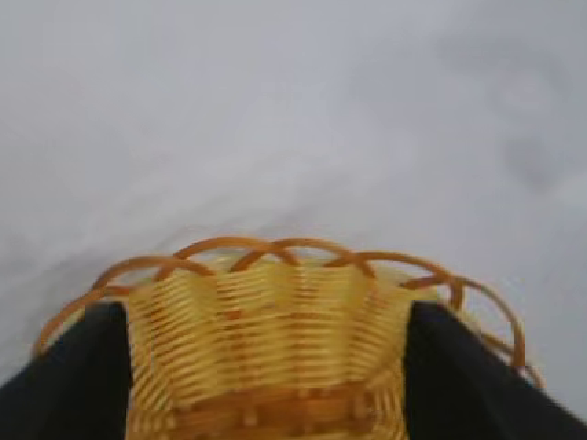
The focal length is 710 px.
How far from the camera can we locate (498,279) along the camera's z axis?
30.5 cm

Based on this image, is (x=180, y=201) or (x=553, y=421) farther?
(x=180, y=201)

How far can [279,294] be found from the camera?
272mm

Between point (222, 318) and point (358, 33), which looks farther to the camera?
point (358, 33)

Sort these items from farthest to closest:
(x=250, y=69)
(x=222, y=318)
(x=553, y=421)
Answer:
(x=250, y=69) → (x=222, y=318) → (x=553, y=421)

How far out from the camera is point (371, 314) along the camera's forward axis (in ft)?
0.900

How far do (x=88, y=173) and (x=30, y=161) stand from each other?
0.078ft

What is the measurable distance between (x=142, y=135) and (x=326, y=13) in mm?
101

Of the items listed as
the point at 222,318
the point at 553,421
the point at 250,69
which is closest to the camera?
the point at 553,421

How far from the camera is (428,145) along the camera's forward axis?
1.030ft

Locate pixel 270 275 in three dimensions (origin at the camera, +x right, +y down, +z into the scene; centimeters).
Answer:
(-0.9, 2.1, 27.3)

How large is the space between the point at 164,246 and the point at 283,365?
6.9 centimetres

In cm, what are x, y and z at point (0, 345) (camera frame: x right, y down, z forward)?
(-11.2, 4.8, 27.2)

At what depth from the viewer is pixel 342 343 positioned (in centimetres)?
27.0

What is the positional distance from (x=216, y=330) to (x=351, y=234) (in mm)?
72

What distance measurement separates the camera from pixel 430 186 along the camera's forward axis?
0.310 m

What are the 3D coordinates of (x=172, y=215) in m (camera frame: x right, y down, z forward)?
(-0.050, -0.002, 0.291)

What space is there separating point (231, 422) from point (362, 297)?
67 millimetres

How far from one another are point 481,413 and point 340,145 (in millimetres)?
227

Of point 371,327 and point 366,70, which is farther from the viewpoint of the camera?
point 366,70

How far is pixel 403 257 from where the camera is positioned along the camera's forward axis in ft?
0.987

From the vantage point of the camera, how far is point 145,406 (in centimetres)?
26.0

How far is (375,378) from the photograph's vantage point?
27.2 centimetres
